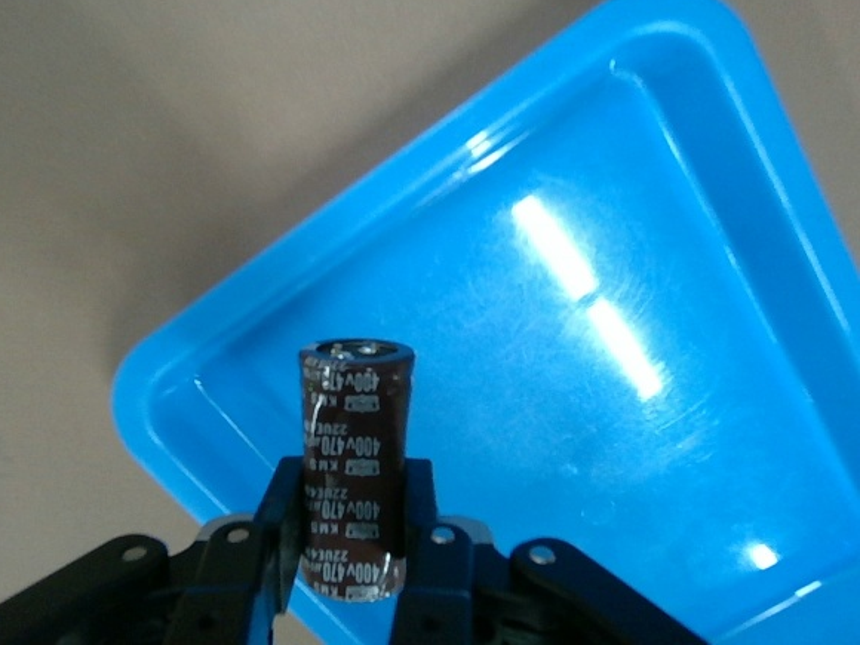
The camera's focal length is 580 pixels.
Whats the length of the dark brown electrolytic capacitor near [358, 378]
About 6.4 cm.
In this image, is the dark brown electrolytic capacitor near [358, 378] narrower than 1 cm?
No.
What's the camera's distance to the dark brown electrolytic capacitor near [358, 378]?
About 13.4 cm.
